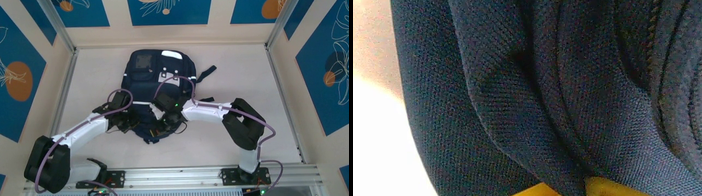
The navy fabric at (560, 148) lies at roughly 8.4 cm from the camera.
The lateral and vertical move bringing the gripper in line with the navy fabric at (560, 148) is 0.6 cm to the left and 1.7 cm up.
